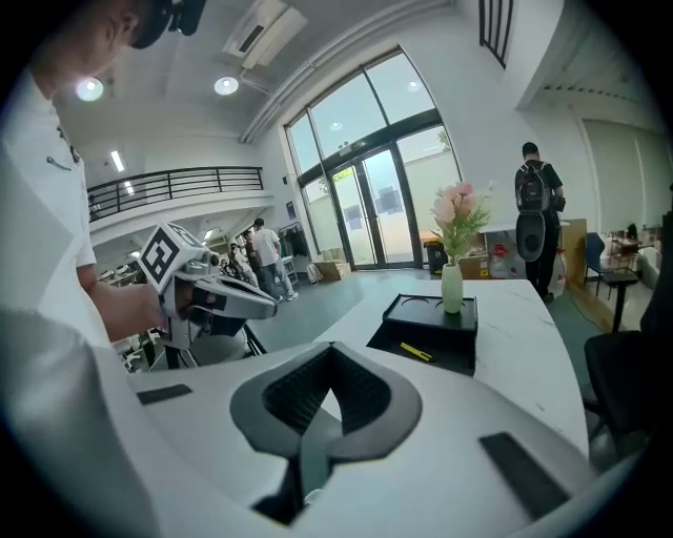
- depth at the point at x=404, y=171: 249.9 cm
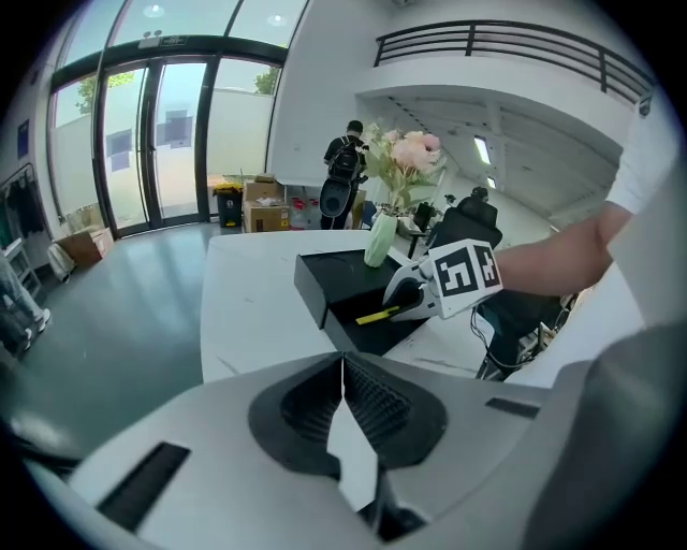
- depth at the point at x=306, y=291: 31.7 cm
